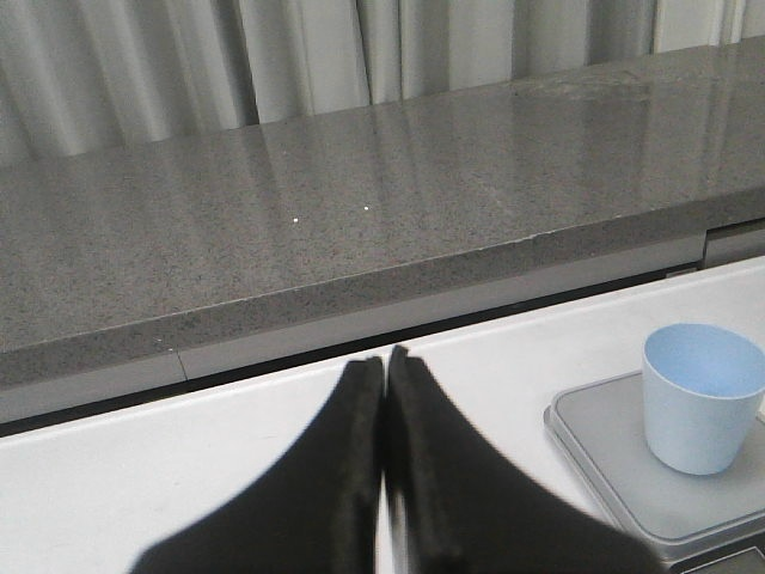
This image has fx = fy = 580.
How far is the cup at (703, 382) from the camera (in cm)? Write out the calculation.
True size ≈ 10.0 cm
Opposite edges: (703, 324), (703, 474)
Size in the image = 474 - 324 = 150 px
Depth = focal length · true size / size in the image = 580 · 10.0 / 150 = 38.7 cm
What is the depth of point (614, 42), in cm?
123.2
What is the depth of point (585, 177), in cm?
71.1
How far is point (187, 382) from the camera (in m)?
0.596
